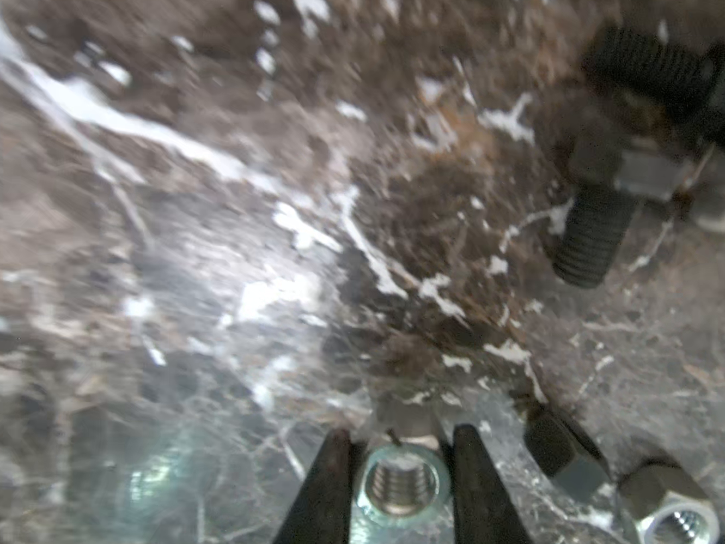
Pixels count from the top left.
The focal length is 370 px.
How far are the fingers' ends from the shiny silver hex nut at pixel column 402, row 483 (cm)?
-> 0.7 cm
